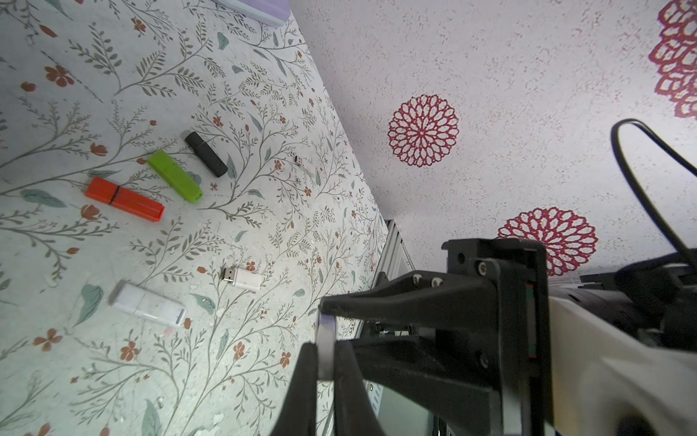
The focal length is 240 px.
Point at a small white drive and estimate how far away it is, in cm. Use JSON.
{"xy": [241, 277], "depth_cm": 27.8}
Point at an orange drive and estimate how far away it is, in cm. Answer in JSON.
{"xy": [124, 200], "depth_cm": 20.9}
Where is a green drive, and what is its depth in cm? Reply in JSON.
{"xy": [175, 176], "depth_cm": 24.6}
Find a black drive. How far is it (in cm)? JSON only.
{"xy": [206, 154], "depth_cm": 27.9}
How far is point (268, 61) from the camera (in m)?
0.42
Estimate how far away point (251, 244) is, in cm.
30.9
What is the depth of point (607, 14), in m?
0.44
